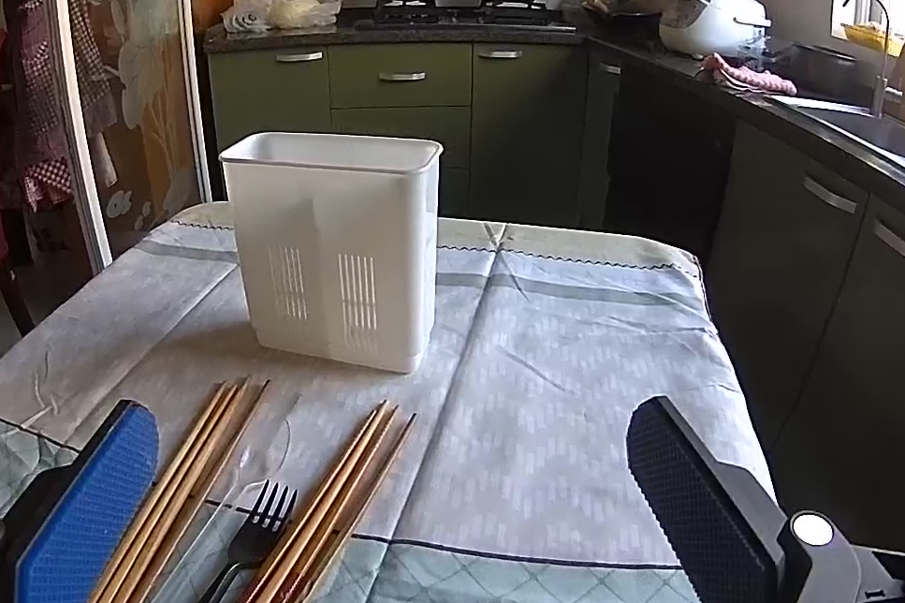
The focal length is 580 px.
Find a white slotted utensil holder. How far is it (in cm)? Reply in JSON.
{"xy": [338, 246], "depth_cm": 37.8}
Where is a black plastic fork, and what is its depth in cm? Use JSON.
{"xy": [211, 586], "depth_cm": 25.7}
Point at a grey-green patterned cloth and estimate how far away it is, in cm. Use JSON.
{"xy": [531, 381], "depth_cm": 40.2}
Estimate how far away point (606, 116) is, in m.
1.681
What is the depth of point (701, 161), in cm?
114.3
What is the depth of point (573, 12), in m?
2.106
